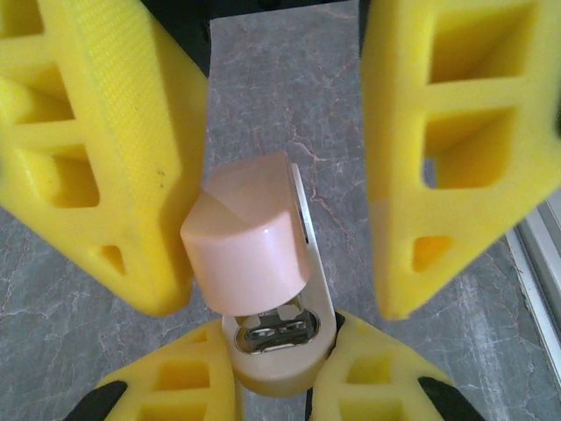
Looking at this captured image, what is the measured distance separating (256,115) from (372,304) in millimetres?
237

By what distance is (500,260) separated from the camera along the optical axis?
0.775 feet

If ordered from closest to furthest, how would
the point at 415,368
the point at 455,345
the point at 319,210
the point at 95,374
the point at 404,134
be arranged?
1. the point at 404,134
2. the point at 415,368
3. the point at 455,345
4. the point at 95,374
5. the point at 319,210

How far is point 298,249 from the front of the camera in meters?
0.06

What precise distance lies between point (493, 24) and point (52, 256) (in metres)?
0.34

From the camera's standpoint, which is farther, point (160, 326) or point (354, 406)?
point (160, 326)

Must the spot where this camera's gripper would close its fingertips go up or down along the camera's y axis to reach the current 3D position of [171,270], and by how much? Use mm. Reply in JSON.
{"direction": "up", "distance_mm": 24}

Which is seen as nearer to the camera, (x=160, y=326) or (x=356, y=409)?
(x=356, y=409)

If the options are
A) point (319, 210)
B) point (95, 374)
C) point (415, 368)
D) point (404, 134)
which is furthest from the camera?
point (319, 210)

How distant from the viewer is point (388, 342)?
75mm

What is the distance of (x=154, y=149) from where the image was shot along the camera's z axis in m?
0.06

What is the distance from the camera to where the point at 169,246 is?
6.3 centimetres

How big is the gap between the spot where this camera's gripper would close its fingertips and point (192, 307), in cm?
17.2

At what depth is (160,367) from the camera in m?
0.07

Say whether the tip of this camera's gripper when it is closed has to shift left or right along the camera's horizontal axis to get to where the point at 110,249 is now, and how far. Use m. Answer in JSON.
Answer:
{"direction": "left", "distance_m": 0.030}

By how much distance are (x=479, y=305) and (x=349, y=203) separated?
117mm

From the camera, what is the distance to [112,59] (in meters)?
0.05

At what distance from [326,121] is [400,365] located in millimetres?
312

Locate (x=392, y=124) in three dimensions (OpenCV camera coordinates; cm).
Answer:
(1.5, -1.1, 4.5)

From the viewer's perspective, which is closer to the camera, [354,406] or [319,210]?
[354,406]

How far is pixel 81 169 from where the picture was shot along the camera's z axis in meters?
0.06

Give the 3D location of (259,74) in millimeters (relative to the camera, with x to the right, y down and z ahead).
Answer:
(-21, -170, 426)

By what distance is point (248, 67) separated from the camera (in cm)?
43.9

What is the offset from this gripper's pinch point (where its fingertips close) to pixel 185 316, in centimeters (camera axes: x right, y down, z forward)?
(-6.6, 4.0, 15.3)

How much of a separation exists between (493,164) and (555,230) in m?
0.26

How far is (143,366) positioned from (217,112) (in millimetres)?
355

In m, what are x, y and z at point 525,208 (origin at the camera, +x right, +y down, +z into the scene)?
(0.033, 0.000, 0.046)
